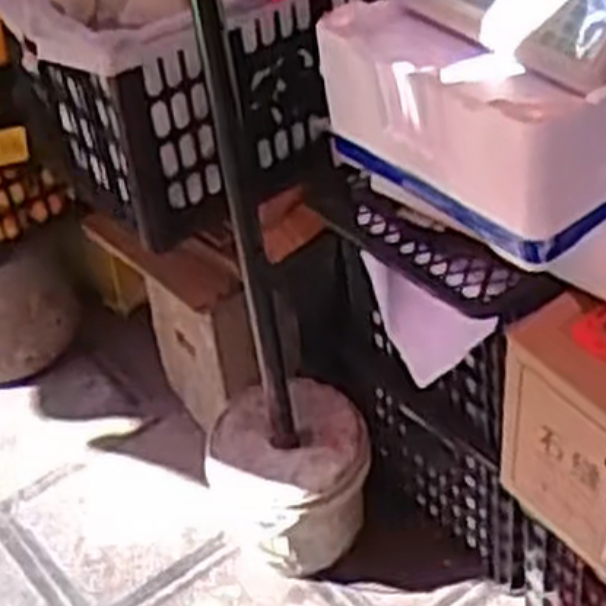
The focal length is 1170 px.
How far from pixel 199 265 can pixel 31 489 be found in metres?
0.55

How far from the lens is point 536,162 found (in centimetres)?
110.0

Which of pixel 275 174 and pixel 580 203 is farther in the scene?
pixel 275 174

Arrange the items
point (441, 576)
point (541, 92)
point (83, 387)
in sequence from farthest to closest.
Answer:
point (83, 387) → point (441, 576) → point (541, 92)

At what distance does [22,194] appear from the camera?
5.474 ft

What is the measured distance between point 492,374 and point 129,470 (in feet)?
2.37

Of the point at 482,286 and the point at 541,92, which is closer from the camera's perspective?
the point at 541,92

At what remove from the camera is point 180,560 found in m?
1.72

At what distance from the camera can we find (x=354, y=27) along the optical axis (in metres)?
1.27

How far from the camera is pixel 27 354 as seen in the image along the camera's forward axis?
1997 mm

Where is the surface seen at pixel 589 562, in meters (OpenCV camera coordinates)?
(0.322, 0.292, 1.317)

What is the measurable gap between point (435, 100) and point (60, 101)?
50.7 cm

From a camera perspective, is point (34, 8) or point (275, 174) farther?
point (275, 174)

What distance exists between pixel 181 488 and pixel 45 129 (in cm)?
58.9

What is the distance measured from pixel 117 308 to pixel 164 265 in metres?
0.68

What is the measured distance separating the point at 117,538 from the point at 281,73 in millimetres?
744

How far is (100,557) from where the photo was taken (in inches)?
67.48

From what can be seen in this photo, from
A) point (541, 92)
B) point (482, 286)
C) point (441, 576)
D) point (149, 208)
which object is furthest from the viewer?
point (441, 576)

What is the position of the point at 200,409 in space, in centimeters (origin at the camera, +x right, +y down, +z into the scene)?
(-16.6, 17.3, 191.6)

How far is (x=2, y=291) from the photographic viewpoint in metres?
1.95

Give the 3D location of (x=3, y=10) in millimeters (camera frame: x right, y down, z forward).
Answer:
(-358, -350, 1402)

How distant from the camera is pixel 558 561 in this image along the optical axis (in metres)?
1.44

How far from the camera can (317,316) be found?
5.303 feet
